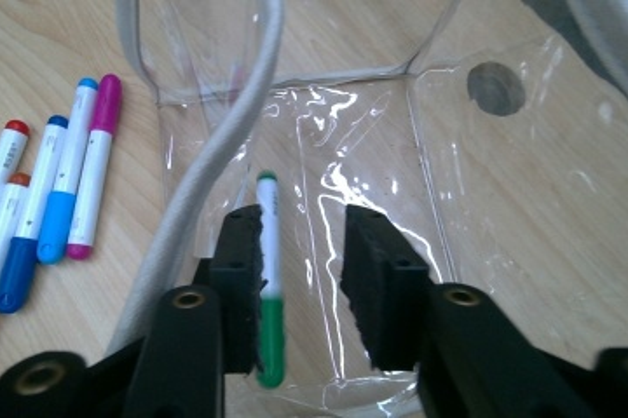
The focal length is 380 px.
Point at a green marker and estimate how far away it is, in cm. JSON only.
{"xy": [276, 377], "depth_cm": 23.6}
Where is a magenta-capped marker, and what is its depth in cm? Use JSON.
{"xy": [81, 241], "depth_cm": 24.3}
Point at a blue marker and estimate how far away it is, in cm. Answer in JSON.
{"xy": [63, 195], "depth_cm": 24.8}
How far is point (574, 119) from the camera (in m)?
0.309
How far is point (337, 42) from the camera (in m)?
0.310
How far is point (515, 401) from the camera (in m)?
0.048
